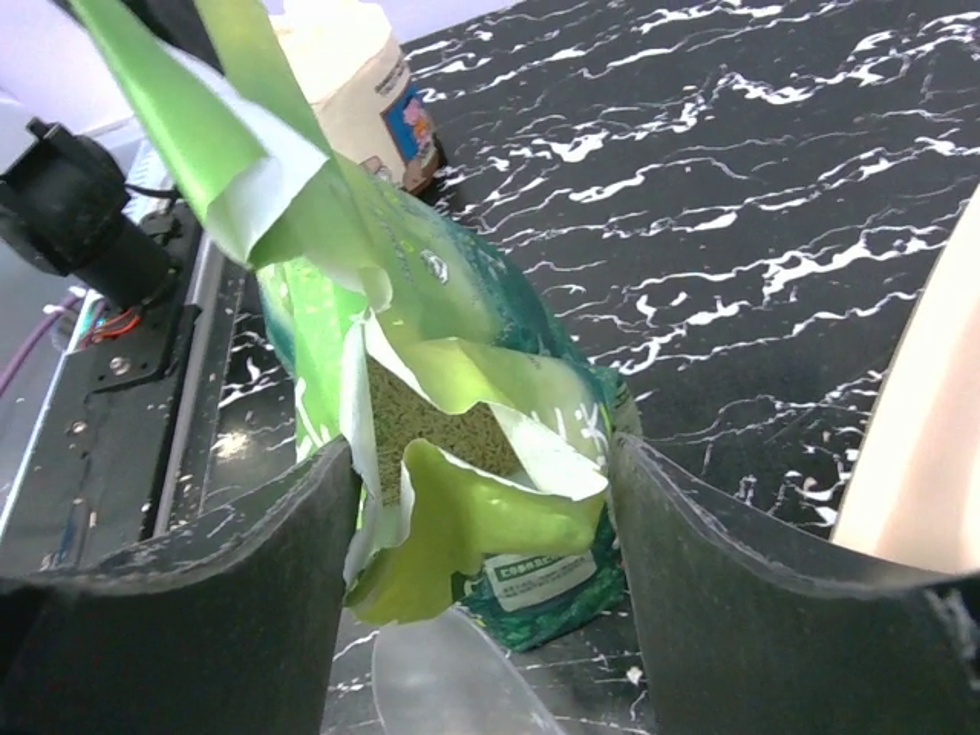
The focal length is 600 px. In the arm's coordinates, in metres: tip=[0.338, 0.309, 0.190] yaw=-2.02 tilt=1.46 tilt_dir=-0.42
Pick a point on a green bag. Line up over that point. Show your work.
Green bag: pixel (423, 351)
Where the gripper would land: (488, 452)
Error right in the picture ≈ -0.009 m
Error up in the picture ≈ 0.014 m
Picture right, in the arm's axes = (cos(yaw), sin(yaw)) = (cos(-2.02), sin(-2.02)) = (-0.434, -0.901)
Picture up, in the arm's axes = (-sin(yaw), cos(yaw)) = (0.901, -0.434)
Move = error right * picture right + error up * picture up = -0.009 * (-0.434, -0.901) + 0.014 * (0.901, -0.434) = (0.017, 0.002) m
New position = tip + move = (0.338, 0.309) + (0.017, 0.002) = (0.355, 0.311) m
Length of the move = sqrt(0.017^2 + 0.002^2) = 0.017 m
Lined up before moving (within 0.02 m)? 0.017 < 0.02, so yes
